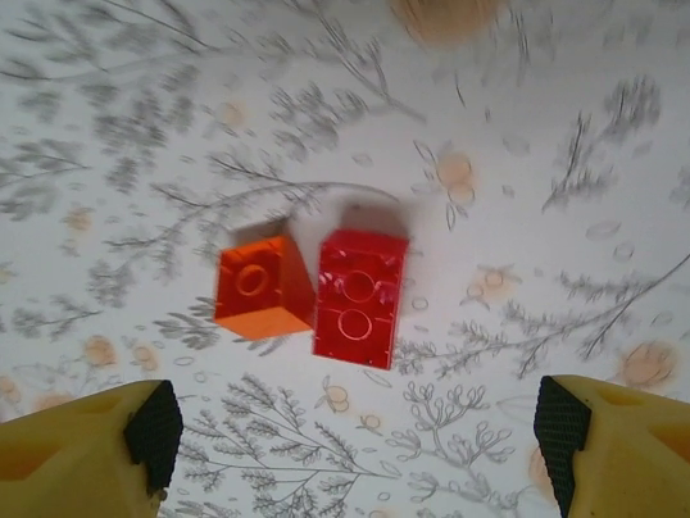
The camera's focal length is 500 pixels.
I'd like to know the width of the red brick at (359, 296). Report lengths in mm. around 31 millimeters
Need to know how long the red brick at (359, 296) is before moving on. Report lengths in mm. around 51 millimeters
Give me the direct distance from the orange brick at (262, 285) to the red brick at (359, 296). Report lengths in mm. around 39 millimeters
